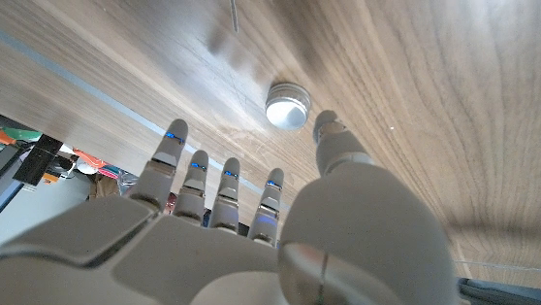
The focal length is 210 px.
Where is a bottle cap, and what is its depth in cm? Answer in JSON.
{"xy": [288, 105], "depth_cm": 16.7}
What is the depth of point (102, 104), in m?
0.25
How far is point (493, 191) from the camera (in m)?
0.23
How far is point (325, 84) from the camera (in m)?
0.16
